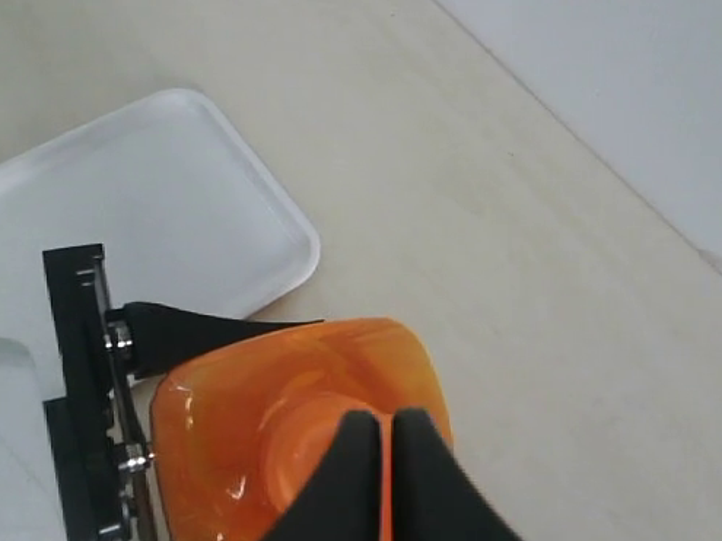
1. Estimate the distance from the camera to the point at x=554, y=290. (Unit: centimeters) Digits only.
47.2
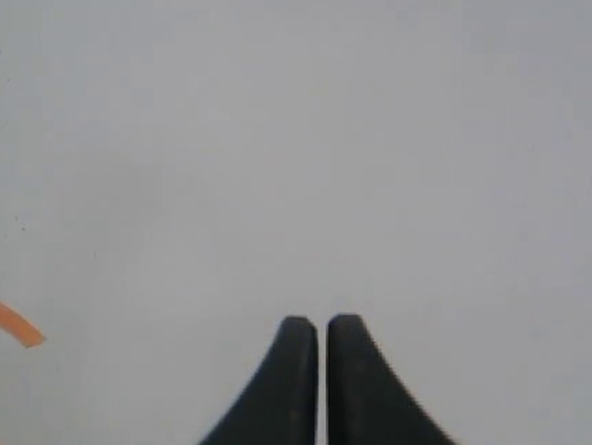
2. Estimate the distance from the camera to the point at x=381, y=206. (Unit: centimeters) Digits only.
61.9
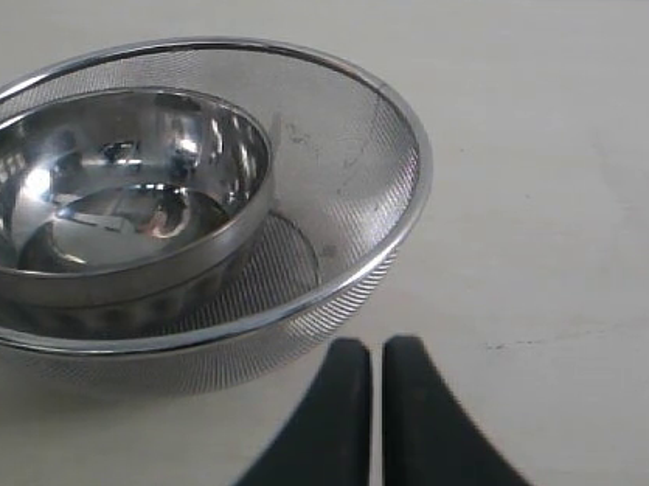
3. Estimate the distance from the camera to the point at x=646, y=288. (Unit: centimeters) Digits only.
35.2
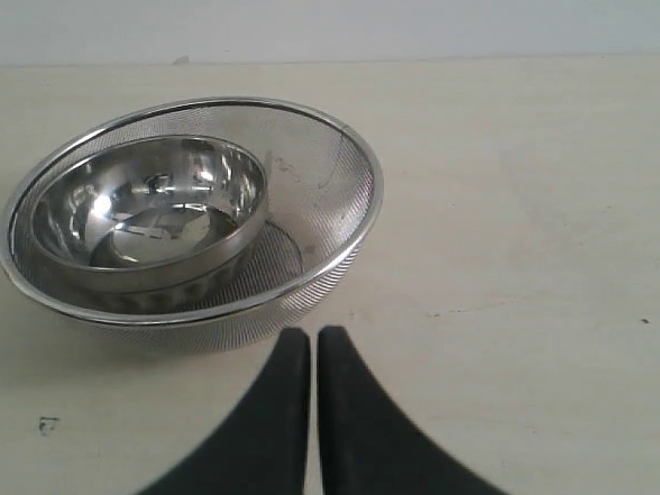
4. Estimate the distance from the camera to the strainer bowl at x=331, y=183. (Unit: centimeters) Digits only.
37.0
